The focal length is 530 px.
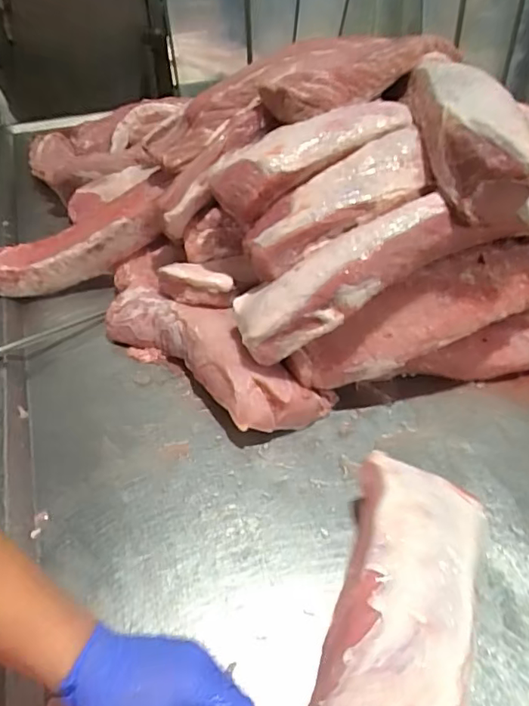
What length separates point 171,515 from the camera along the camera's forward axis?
60.3cm

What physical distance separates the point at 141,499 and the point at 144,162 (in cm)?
75.1

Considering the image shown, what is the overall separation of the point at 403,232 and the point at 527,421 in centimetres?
30.8

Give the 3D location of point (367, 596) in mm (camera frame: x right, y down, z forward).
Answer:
(90, 212, 465)

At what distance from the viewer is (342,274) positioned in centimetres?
64.2

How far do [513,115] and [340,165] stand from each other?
224 millimetres

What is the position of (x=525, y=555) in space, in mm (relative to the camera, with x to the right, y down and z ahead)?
(271, 210, 554)

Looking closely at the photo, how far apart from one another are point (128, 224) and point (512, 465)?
27.83 inches

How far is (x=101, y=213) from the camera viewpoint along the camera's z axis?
1.003m

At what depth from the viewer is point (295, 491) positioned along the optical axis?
2.061ft

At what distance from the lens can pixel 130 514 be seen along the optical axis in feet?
1.982

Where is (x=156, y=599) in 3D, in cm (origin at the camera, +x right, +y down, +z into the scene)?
(-10.7, 24.3, 52.5)

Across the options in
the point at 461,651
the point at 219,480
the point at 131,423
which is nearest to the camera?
the point at 461,651

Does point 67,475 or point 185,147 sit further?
point 185,147

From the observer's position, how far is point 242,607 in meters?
0.519

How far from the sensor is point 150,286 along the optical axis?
0.887 m

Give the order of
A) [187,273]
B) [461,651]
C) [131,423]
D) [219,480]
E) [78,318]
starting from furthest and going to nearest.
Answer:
[78,318]
[187,273]
[131,423]
[219,480]
[461,651]

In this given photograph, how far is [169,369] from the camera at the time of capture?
0.817 metres

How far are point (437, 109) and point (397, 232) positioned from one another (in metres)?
0.193

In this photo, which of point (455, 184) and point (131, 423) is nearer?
point (455, 184)

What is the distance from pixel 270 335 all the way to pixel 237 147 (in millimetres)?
378

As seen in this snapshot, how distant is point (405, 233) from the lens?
65.0cm

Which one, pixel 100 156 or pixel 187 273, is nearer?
pixel 187 273
